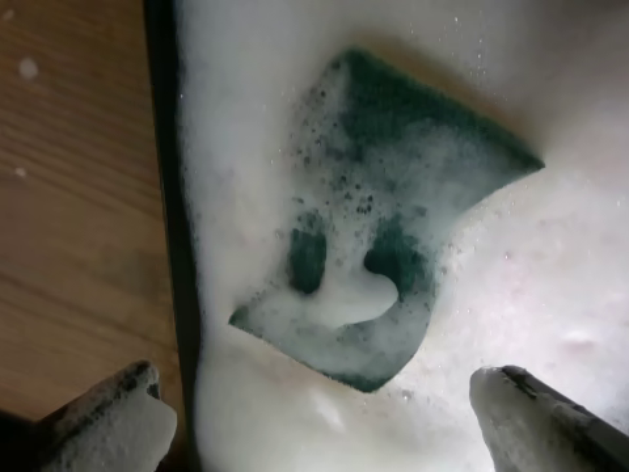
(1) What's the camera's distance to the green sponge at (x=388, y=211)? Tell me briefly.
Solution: 14cm from the camera.
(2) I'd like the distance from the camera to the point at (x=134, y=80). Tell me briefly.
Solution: Around 17cm.
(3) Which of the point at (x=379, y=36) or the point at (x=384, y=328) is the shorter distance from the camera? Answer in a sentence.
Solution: The point at (x=379, y=36) is nearer.
